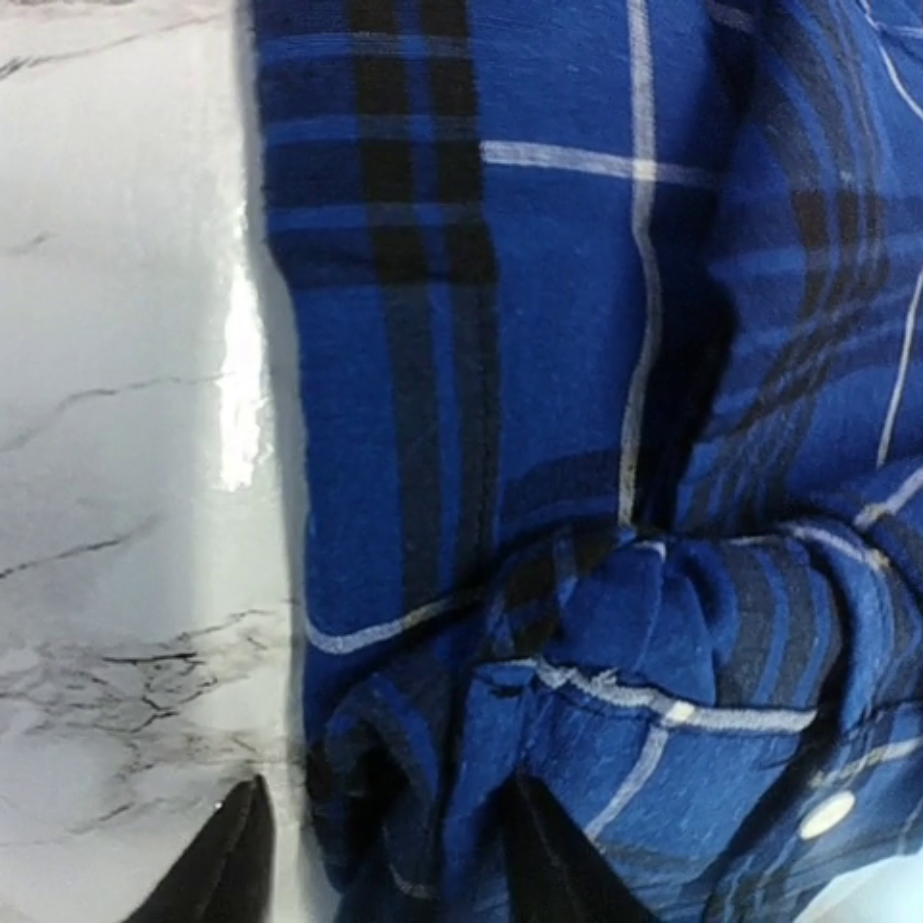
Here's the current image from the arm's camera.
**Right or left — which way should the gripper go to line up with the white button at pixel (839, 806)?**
Right.

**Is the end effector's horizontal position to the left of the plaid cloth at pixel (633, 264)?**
Yes.

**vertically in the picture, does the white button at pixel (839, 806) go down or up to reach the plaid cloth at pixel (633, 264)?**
Up.

